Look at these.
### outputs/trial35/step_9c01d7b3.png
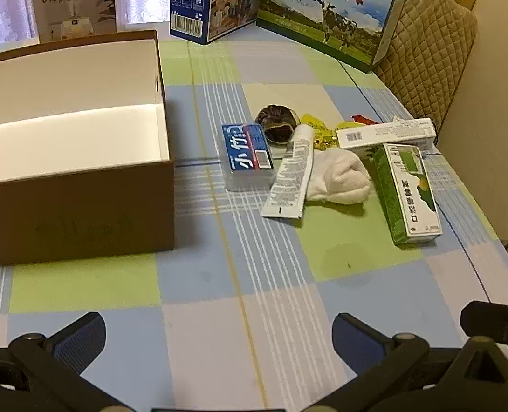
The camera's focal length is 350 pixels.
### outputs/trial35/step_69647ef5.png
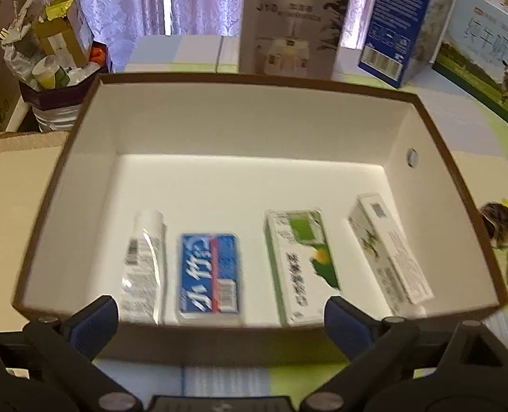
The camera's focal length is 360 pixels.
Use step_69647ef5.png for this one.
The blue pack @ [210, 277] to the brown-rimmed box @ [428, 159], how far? The vector from the blue pack @ [210, 277] to the brown-rimmed box @ [428, 159] has a length of 0.246 metres.
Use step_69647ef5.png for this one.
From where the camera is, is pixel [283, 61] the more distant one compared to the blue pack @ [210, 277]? Yes
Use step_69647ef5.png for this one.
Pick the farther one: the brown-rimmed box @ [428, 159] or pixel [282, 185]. Between the brown-rimmed box @ [428, 159] and pixel [282, 185], the object deeper in the scene is pixel [282, 185].
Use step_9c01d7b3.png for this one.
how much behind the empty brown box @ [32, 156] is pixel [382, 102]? Relative to the empty brown box @ [32, 156], pixel [382, 102] is further back by 0.206 metres.
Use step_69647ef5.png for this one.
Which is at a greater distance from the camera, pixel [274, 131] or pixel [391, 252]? As for pixel [274, 131] and pixel [391, 252], the farther away is pixel [274, 131].
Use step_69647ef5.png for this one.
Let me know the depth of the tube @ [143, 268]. The tube @ [143, 268] is at a depth of 0.301 metres.
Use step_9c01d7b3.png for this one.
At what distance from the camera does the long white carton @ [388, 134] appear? The image puts the long white carton @ [388, 134] at a depth of 0.392 metres.
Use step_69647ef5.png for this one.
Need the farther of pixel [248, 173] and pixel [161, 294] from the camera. Between pixel [161, 294] and pixel [248, 173], the one that lies farther from the camera is pixel [248, 173].
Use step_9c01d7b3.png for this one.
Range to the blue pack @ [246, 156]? The blue pack @ [246, 156] has a depth from the camera of 0.382 metres.
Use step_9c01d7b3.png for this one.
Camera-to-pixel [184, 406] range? The range from the camera to pixel [184, 406] is 0.232 metres.
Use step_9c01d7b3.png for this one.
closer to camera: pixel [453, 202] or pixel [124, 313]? Of pixel [453, 202] and pixel [124, 313], nearest the camera position is pixel [124, 313].
